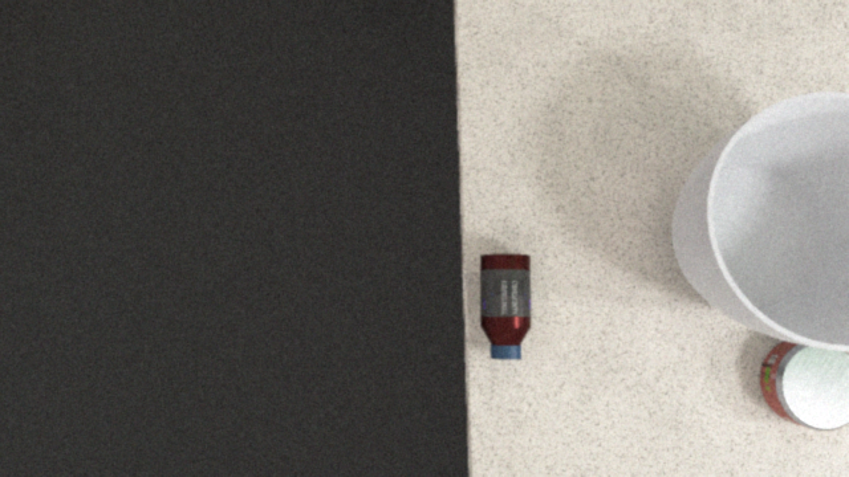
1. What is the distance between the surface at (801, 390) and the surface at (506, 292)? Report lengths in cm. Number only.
29.6
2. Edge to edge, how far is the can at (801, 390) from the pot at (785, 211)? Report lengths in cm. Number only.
2.3
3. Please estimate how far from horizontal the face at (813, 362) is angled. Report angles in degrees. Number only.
0
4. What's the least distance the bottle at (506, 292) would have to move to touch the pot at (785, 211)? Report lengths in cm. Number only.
13.5
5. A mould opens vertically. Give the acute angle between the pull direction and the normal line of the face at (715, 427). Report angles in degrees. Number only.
0
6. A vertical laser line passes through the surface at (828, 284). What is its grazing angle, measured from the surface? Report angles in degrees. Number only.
20
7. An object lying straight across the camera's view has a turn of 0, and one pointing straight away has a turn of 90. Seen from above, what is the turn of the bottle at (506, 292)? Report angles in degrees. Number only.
90
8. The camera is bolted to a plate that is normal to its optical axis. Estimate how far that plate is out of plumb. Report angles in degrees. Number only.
84
